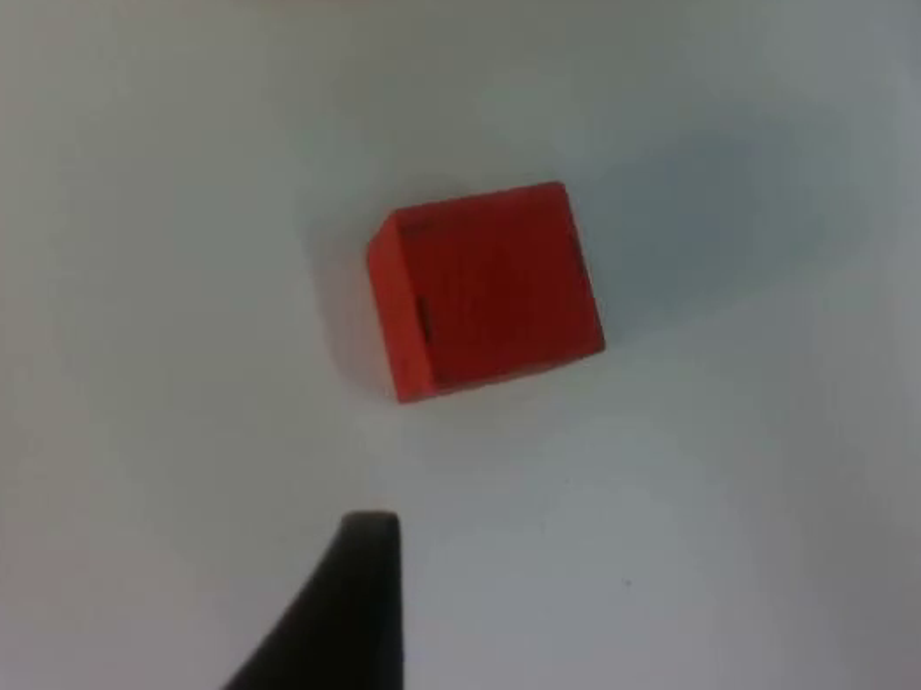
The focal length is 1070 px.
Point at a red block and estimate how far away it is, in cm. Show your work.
Location: (478, 277)
Edge pixels: (379, 311), (583, 262)
Size in pixels = √((583 − 379)² + (311 − 262)²) = 210 px
Actual size ≈ 6.0 cm
Distance = focal length × actual size / size in pixels = 1070 × 6.0 / 210 = 30.6 cm
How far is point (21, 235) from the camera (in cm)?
30.1
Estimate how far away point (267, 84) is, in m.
0.33
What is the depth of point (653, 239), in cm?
34.5
